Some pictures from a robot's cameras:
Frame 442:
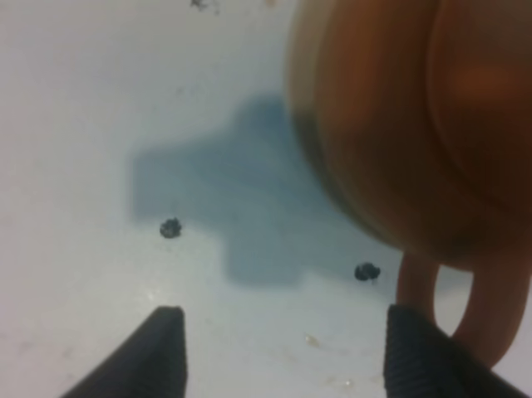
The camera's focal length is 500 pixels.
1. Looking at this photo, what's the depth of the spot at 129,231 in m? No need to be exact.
~0.16m
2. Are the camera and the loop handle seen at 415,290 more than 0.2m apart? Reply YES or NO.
NO
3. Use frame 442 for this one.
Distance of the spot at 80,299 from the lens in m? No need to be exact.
~0.17m
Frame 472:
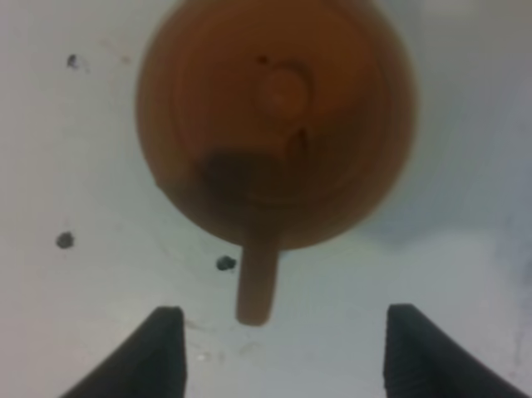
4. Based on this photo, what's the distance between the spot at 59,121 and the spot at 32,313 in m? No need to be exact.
~0.08m
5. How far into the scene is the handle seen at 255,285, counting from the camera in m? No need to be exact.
~0.21m
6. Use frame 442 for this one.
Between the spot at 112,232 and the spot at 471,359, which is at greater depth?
the spot at 112,232
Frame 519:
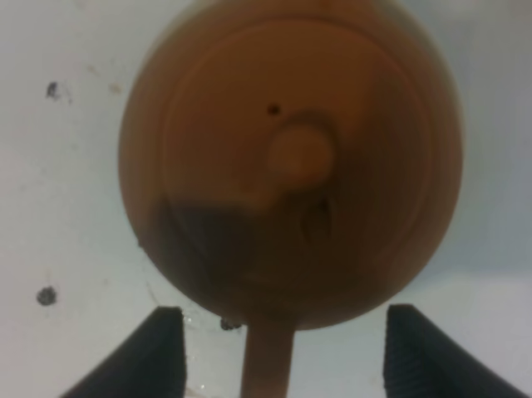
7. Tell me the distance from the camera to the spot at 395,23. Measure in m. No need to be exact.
~0.16m
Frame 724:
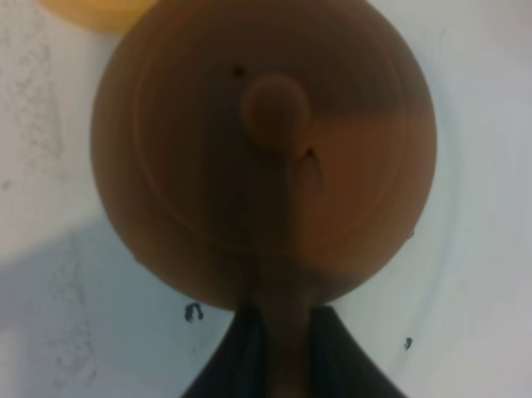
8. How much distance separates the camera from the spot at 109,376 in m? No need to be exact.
~0.21m
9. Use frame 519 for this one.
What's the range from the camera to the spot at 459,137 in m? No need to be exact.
~0.17m
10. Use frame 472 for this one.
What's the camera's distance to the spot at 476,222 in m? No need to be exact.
~0.21m
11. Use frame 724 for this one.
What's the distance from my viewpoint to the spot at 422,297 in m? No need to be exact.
~0.33m
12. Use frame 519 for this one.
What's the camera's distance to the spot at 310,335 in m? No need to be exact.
~0.18m
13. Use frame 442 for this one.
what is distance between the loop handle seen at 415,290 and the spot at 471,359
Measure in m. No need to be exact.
~0.07m
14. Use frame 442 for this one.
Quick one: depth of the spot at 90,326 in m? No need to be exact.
~0.17m
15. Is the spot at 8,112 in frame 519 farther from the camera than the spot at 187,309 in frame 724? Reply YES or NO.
NO
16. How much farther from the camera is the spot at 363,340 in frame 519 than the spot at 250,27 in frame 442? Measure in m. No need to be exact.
0.03m
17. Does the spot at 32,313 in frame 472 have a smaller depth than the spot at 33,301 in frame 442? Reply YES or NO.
NO
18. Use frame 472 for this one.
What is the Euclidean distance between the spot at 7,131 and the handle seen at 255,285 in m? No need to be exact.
~0.12m
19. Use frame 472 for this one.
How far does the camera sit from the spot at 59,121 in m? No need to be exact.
~0.20m
